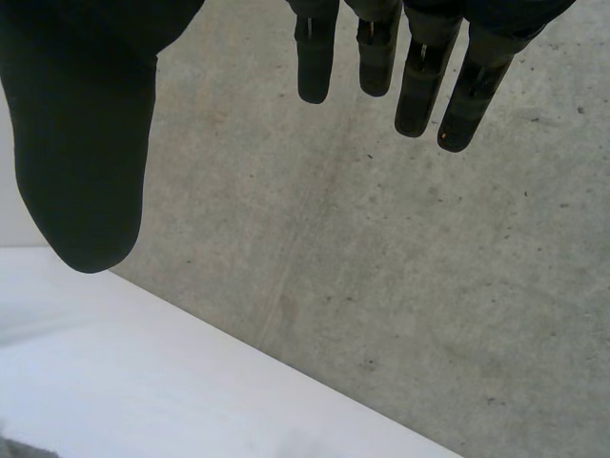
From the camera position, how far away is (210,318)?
0.780 m

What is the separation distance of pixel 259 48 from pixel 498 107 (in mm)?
468

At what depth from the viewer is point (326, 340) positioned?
2.307 feet

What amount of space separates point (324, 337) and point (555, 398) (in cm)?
38.2

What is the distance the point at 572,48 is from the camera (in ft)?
1.944

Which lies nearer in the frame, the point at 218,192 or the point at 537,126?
the point at 537,126

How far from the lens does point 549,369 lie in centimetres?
59.1

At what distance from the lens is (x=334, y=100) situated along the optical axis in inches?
28.05

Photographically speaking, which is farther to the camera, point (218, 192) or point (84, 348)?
point (218, 192)

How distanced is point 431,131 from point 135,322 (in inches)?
24.70

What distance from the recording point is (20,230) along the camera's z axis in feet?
2.647

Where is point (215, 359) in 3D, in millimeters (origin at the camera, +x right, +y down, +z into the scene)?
(-147, 228, 642)

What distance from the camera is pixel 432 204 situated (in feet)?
2.142

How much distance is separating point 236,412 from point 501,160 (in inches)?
22.38

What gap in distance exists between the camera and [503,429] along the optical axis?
0.609 metres

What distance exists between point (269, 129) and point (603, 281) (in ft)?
2.052

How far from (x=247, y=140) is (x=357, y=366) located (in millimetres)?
487

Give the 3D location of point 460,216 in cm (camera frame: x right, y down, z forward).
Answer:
(27.1, -1.7, 63.8)

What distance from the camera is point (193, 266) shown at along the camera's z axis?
2.613ft

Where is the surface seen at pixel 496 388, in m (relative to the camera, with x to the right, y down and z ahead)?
(0.320, 0.268, 0.613)
